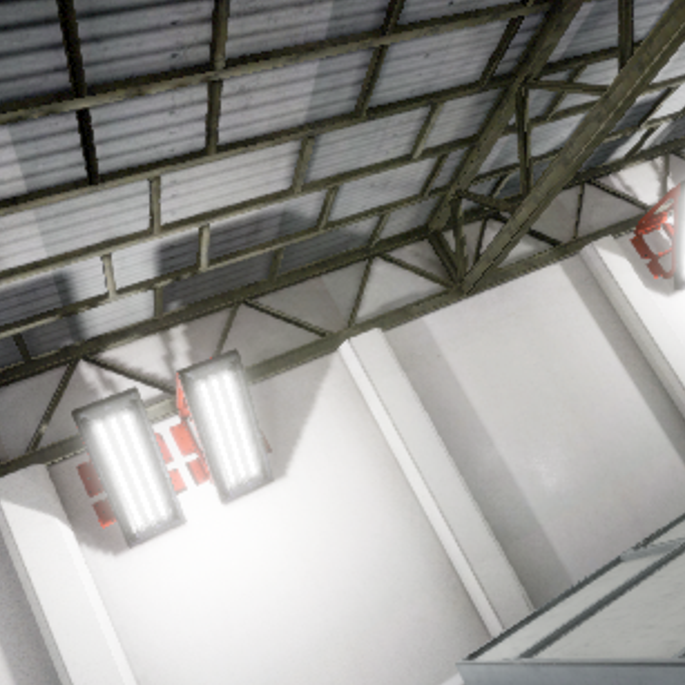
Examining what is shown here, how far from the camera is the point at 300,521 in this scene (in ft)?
25.6

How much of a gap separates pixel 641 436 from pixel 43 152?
766 centimetres

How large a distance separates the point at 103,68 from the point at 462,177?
479 centimetres

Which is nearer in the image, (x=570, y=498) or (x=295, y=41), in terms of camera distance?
(x=295, y=41)

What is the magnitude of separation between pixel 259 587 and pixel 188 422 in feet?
6.40

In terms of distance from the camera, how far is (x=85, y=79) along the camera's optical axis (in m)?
4.83

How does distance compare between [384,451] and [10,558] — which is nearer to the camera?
[10,558]

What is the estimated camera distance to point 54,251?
6.36 metres

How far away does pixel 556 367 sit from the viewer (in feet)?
30.5

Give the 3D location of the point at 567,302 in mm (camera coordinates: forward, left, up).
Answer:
(9776, -3182, 541)

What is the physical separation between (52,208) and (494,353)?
555 cm

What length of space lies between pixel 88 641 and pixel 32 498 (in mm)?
1476

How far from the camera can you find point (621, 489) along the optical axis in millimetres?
8775

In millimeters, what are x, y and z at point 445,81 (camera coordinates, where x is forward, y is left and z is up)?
(6806, -1004, 2450)

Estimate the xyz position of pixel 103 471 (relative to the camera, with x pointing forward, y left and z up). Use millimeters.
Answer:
(6931, 2234, -1250)

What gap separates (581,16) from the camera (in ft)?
22.6

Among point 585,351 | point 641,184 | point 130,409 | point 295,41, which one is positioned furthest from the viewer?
point 641,184

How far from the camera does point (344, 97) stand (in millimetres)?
6297

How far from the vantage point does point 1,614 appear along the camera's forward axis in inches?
271

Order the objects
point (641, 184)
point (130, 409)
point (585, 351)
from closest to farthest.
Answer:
point (130, 409), point (585, 351), point (641, 184)

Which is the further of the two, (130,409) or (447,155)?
(447,155)

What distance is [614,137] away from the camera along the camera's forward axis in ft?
32.7

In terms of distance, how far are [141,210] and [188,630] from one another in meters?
4.09
